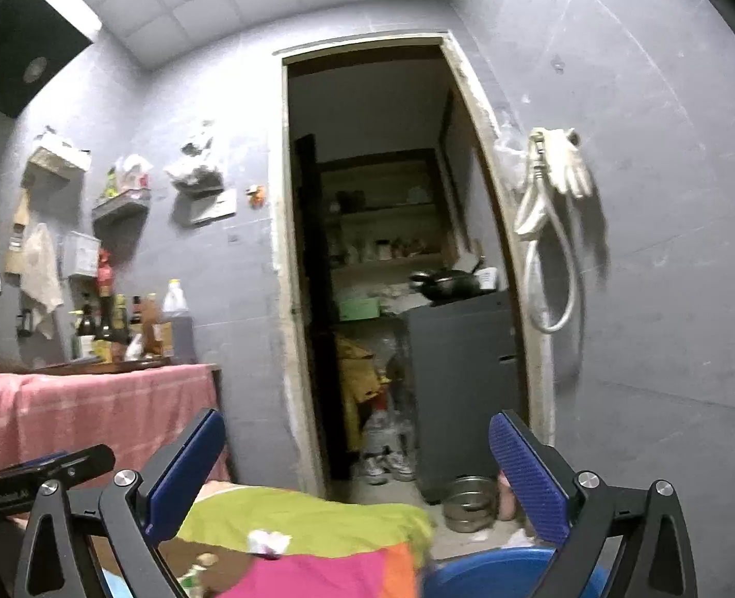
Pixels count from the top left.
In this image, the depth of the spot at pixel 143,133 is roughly 99.2 centimetres.
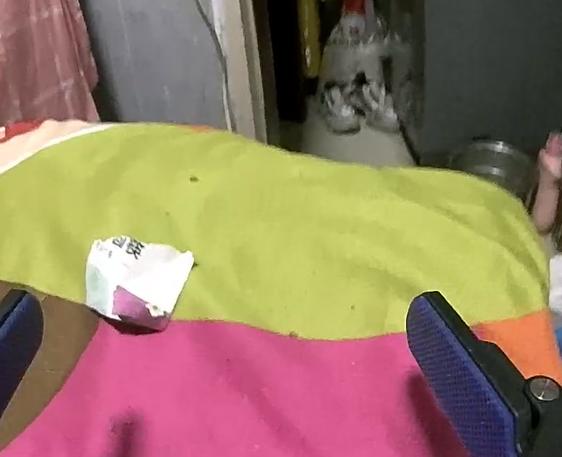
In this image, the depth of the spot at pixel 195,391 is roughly 15.7 centimetres.
